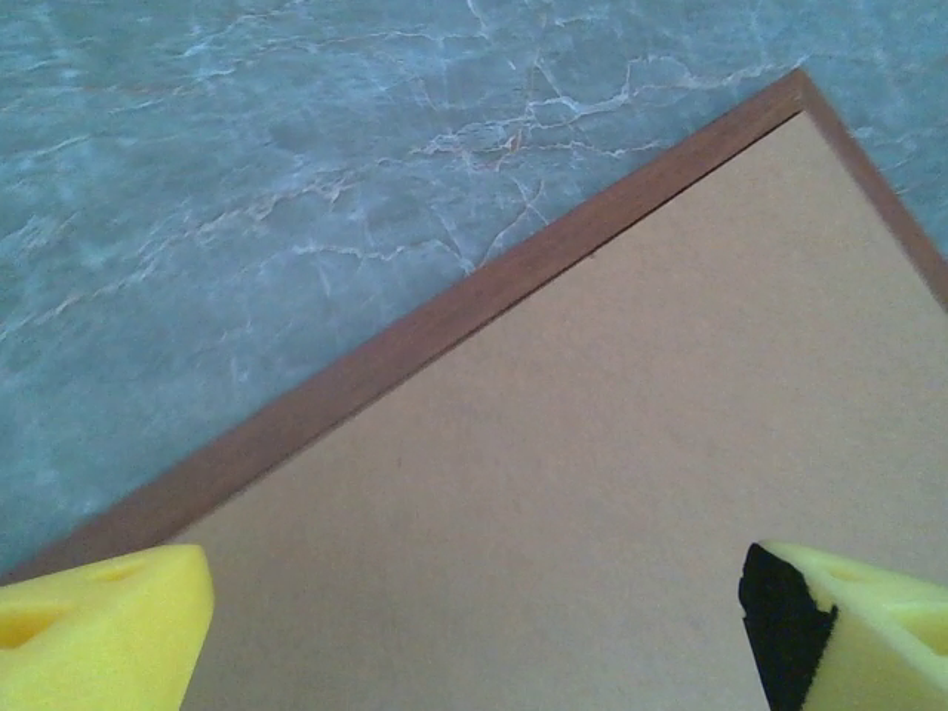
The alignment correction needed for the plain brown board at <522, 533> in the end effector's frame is 1.5 cm to the right and 5.3 cm down.
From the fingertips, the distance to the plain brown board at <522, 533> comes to 8.6 cm.
